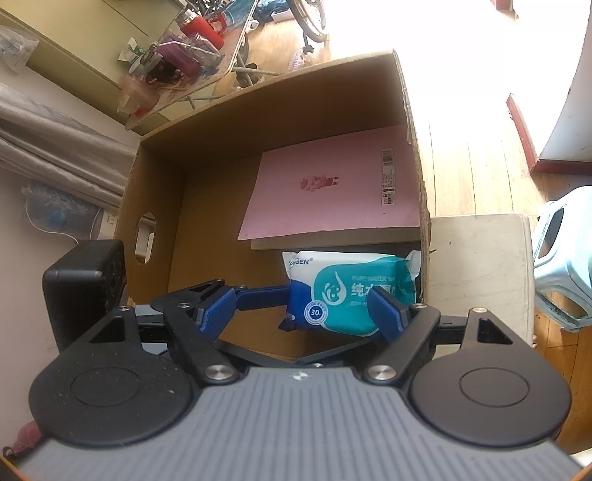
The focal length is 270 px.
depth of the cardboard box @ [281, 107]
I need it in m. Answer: About 0.295 m.
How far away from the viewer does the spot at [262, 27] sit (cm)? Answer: About 157.5 cm.
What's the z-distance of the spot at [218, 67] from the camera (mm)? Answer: About 734 mm.
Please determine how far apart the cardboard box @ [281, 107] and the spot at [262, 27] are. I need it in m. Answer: About 1.808 m.
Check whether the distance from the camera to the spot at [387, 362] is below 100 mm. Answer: Yes.
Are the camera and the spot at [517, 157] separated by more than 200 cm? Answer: No.
